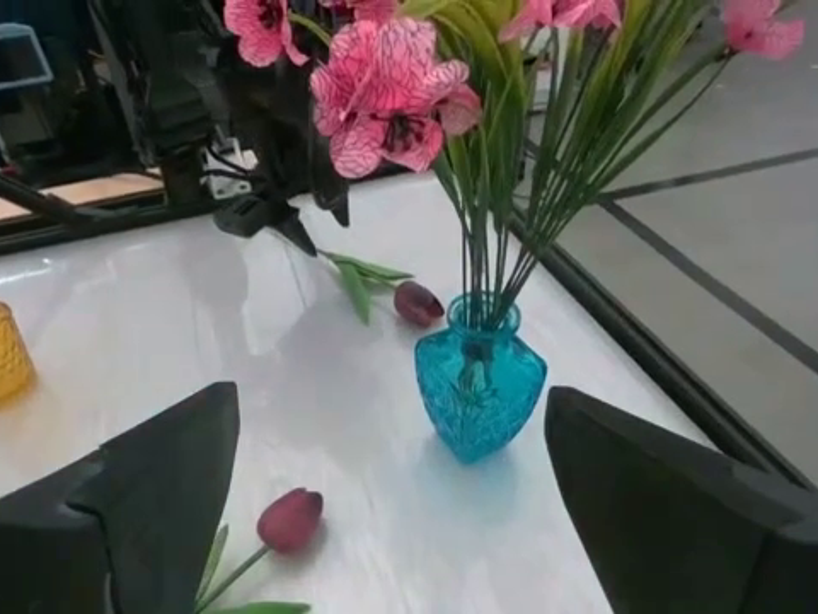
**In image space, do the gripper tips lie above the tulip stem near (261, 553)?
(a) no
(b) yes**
b

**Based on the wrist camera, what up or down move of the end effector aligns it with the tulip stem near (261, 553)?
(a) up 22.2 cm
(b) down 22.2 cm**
b

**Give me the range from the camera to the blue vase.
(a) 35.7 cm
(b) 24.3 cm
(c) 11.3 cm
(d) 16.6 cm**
a

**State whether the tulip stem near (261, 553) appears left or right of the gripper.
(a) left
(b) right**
a

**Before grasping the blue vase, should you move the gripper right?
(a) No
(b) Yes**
b

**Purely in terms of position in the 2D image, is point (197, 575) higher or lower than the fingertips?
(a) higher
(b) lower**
b

